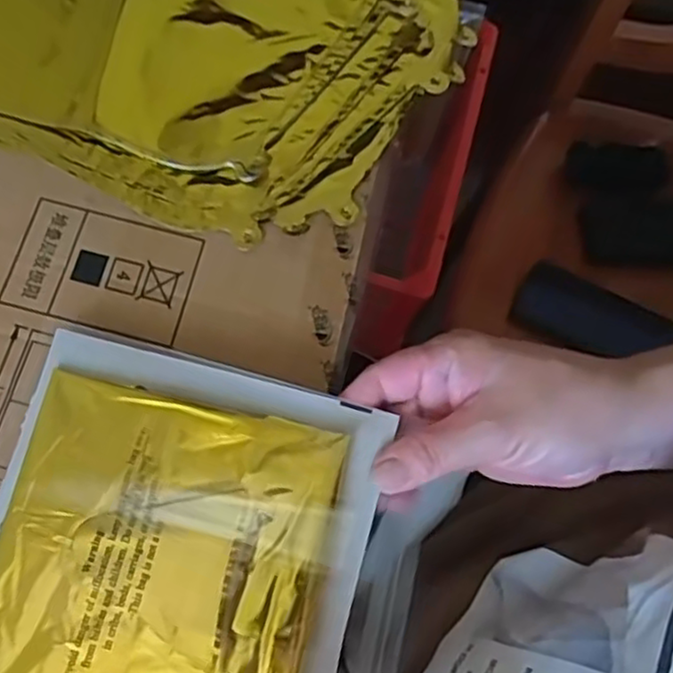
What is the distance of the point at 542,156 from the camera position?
0.991 metres

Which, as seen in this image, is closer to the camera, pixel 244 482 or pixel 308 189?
pixel 244 482

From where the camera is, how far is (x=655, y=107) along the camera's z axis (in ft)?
3.352

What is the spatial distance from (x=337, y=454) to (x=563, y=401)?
93mm

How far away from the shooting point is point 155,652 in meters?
0.261

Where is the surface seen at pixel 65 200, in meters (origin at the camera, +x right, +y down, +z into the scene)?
(-0.144, -0.071, 0.361)

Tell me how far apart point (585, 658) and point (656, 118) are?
87.3 cm

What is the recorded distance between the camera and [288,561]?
0.288 metres

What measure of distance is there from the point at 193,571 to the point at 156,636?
0.031 meters

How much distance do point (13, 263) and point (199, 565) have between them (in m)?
0.182

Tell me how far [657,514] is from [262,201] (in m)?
0.262

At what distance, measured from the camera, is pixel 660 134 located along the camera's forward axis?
1032 mm

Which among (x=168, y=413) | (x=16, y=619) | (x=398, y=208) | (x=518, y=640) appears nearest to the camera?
(x=16, y=619)

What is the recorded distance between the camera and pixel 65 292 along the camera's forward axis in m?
0.339

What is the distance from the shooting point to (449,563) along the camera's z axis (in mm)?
428

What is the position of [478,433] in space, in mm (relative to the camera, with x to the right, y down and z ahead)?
(56, 42, 301)

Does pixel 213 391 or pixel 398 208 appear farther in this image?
pixel 398 208

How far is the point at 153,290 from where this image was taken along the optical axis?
1.148 ft

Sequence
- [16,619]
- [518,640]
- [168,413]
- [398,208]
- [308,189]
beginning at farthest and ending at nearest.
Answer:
[398,208]
[308,189]
[518,640]
[168,413]
[16,619]

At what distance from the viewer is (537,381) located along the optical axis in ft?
0.999

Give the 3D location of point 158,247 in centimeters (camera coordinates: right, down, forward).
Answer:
(-9.4, -4.5, 36.0)

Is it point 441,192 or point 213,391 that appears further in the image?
point 441,192

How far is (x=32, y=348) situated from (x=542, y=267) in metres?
0.635
